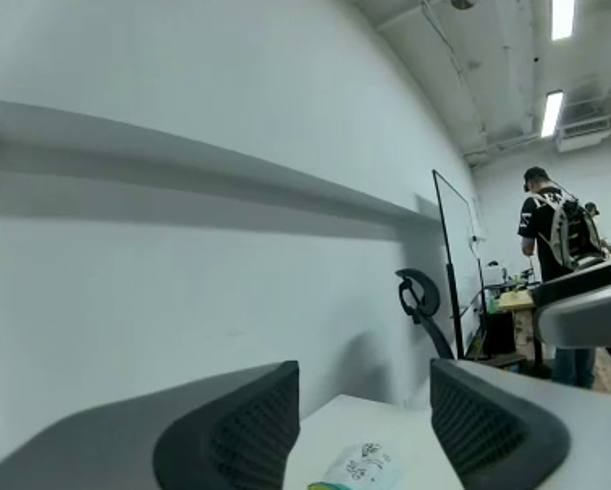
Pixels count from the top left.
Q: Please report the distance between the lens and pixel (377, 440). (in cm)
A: ~47.0 centimetres
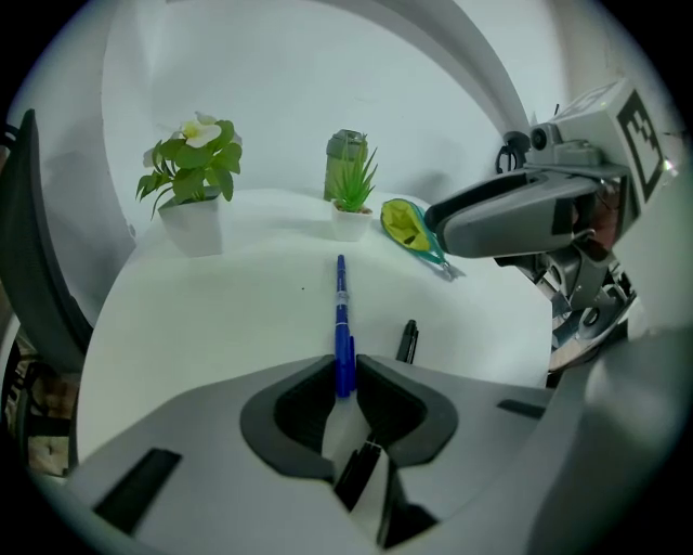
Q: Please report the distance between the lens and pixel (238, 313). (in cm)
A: ~11.9 centimetres
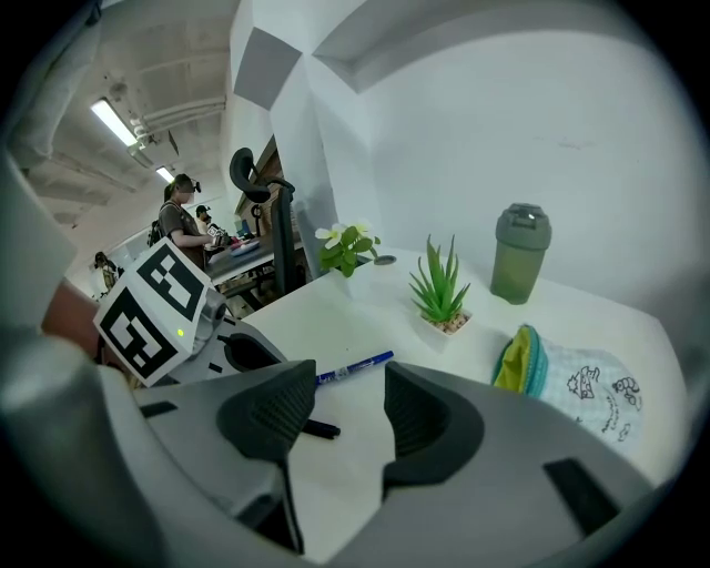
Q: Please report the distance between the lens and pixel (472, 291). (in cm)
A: ~27.2 centimetres
